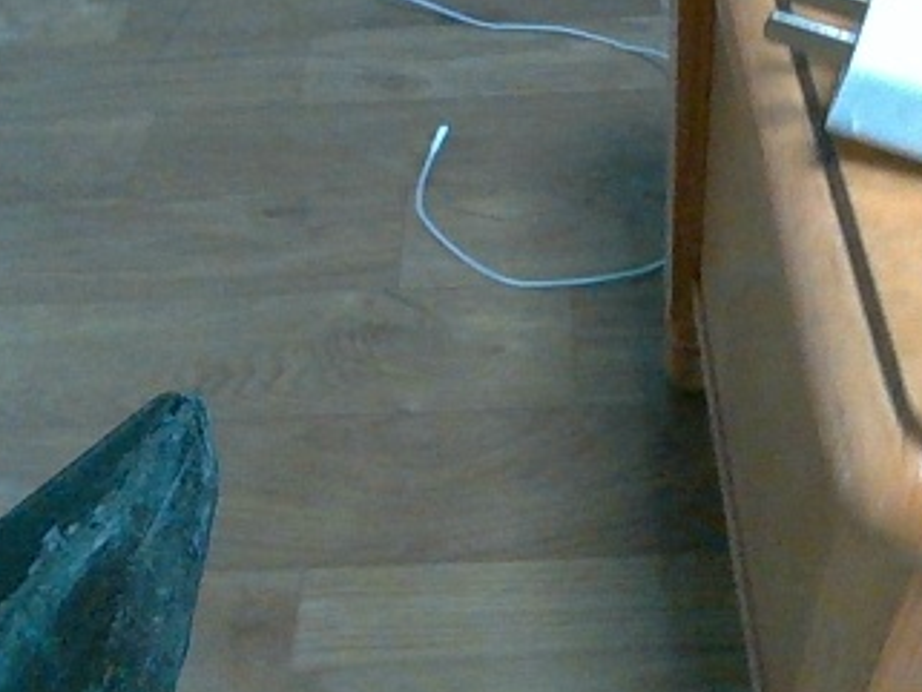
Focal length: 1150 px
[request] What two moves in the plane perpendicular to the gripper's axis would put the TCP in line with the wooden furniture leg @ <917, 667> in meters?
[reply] Right by 0.066m; down by 0.127m.
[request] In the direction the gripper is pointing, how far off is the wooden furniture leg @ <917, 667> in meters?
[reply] About 0.077m.
